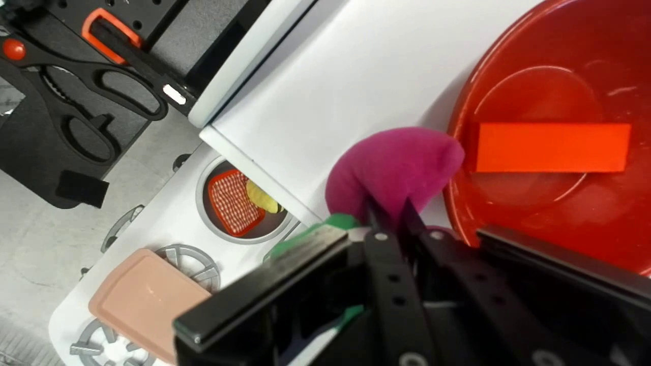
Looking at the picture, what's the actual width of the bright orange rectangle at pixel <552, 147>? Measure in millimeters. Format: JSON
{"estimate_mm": 26}
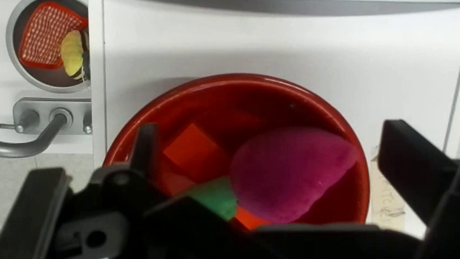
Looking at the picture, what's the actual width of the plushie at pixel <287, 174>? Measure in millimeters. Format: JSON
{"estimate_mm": 66}
